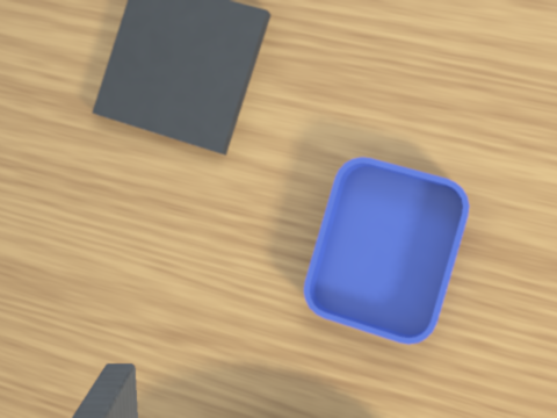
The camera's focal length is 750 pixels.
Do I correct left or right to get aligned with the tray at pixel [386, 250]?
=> right
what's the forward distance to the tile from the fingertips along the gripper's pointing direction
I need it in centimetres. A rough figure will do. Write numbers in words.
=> thirty-six centimetres
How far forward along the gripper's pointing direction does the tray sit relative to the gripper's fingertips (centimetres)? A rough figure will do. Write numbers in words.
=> thirty centimetres
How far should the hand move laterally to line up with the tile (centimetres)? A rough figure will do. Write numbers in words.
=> left by nine centimetres
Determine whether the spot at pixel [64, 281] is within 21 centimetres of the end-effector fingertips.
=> no
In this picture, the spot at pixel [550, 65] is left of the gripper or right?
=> right
